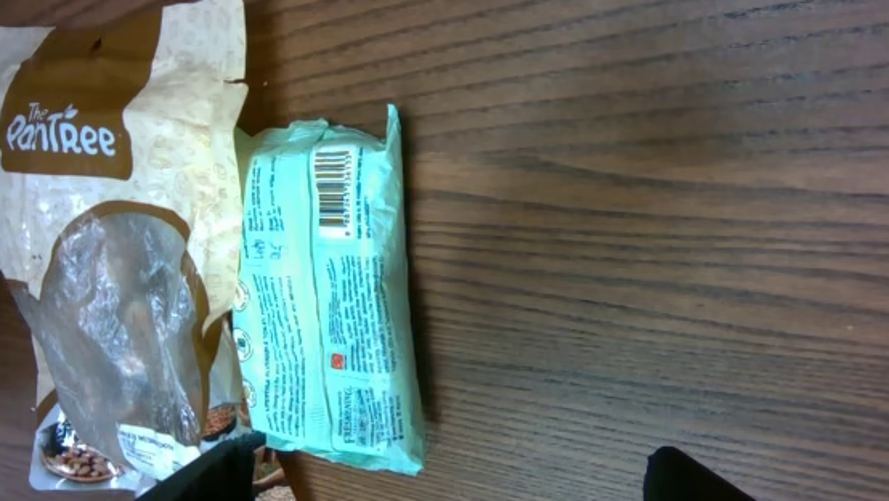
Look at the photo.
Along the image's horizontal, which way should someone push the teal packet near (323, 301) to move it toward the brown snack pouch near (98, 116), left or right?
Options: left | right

left

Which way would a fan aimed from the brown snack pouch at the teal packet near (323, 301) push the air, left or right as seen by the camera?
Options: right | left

right

